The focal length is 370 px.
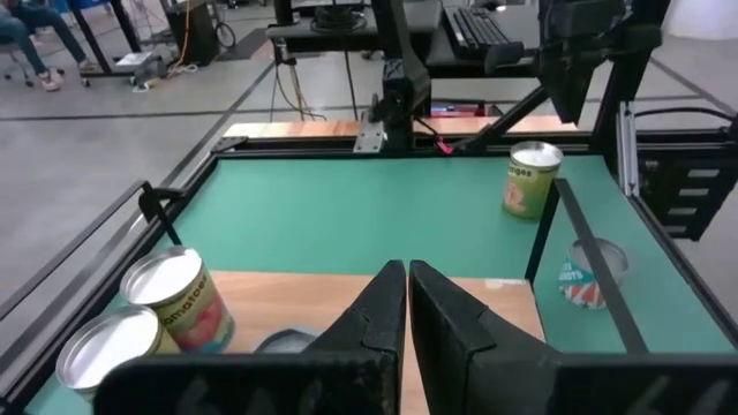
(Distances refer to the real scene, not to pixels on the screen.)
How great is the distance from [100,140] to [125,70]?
1352 mm

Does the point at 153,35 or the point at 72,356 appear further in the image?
the point at 153,35

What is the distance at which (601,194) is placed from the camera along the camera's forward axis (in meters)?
0.583

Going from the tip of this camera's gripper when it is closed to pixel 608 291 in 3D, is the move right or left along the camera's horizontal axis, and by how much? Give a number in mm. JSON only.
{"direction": "right", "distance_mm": 137}

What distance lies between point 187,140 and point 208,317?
2856 mm

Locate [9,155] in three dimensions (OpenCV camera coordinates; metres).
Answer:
(-2.795, -0.431, 2.852)

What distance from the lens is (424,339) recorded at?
0.270 feet

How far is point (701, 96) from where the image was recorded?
8.773ft

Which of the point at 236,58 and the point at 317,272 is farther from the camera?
the point at 236,58

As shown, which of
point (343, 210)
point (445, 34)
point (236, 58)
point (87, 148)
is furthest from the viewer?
point (236, 58)

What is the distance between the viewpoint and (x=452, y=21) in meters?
1.112

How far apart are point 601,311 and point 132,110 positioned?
12.990ft

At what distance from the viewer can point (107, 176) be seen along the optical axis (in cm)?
249.4

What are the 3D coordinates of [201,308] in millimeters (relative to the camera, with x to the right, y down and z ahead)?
(-152, 87, 330)

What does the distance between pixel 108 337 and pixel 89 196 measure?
2.595 metres

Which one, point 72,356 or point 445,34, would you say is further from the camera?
point 445,34

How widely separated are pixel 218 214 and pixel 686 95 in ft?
11.225

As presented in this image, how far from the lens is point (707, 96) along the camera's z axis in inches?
104.41

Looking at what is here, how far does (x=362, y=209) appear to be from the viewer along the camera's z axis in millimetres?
599

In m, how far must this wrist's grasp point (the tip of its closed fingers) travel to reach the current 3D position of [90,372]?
0.266

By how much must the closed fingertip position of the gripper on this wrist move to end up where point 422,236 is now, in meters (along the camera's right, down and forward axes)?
(0.062, 0.018, 0.429)

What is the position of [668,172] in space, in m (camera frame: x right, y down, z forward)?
(0.526, -0.069, 0.656)

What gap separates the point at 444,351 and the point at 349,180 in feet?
1.975

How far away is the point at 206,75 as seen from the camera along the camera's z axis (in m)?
3.896

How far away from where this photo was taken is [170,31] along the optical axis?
4360mm

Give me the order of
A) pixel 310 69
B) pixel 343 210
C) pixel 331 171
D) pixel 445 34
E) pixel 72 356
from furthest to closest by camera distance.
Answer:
pixel 310 69 > pixel 445 34 > pixel 331 171 > pixel 343 210 > pixel 72 356

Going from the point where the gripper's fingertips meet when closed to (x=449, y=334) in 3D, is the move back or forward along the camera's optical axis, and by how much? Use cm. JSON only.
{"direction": "back", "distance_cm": 4.4}
